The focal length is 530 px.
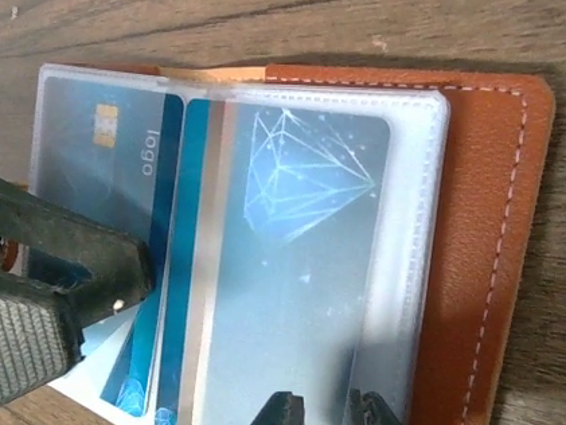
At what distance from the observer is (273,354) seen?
0.11 m

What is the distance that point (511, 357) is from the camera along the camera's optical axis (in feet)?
0.29

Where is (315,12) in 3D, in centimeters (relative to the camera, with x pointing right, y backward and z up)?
(0.7, -11.6, 4.3)

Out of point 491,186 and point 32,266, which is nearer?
point 491,186

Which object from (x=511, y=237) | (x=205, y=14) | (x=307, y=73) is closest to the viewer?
(x=511, y=237)

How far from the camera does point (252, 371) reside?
0.368 ft

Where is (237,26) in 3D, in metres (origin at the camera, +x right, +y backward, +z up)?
(-0.011, -0.131, 0.046)

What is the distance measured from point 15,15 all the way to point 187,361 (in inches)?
6.24

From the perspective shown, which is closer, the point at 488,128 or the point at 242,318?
the point at 488,128

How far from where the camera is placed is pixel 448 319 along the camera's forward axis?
89 millimetres

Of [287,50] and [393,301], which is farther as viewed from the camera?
[287,50]

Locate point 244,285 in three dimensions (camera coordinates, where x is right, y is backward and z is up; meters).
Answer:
(-0.008, -0.113, -0.016)

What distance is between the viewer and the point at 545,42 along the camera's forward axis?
0.278ft

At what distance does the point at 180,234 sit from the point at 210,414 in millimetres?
42

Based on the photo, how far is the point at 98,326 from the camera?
149 millimetres

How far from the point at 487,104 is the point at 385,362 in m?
0.05

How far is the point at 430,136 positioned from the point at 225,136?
0.155 feet

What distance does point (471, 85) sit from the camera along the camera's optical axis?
8.7 centimetres

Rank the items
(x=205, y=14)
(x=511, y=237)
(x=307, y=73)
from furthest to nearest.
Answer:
1. (x=205, y=14)
2. (x=307, y=73)
3. (x=511, y=237)

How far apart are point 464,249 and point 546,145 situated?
21 millimetres

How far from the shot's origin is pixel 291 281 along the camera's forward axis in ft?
0.34

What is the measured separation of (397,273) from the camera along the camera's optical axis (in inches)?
3.56
